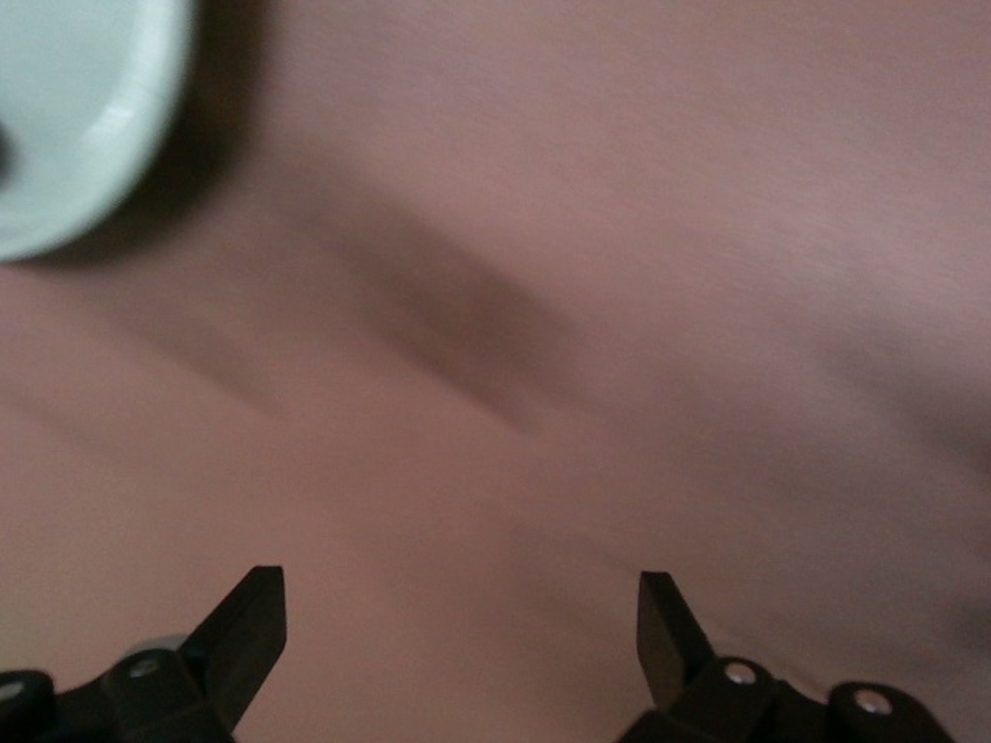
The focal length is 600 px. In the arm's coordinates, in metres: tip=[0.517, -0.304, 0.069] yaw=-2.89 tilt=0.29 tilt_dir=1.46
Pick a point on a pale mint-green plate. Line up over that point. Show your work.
Pale mint-green plate: pixel (90, 68)
Spot straight below the gripper: (492, 474)
Offset right in the picture ≈ -0.123 m
Offset up in the picture ≈ 0.143 m
Picture right, in the arm's axes = (cos(yaw), sin(yaw)) = (cos(-2.89), sin(-2.89)) = (-0.969, -0.249)
Picture up, in the arm's axes = (-sin(yaw), cos(yaw)) = (0.249, -0.969)
Move = offset right × picture right + offset up × picture up = -0.123 × (-0.969, -0.249) + 0.143 × (0.249, -0.969) = (0.155, -0.108) m
Goal = tip + move = (0.517, -0.304) + (0.155, -0.108) = (0.672, -0.412) m
Distance to move = √(0.155² + (-0.108)²) = 0.189 m
Lined up to begin with (within 0.02 m)? 0.189 ≥ 0.02, so no
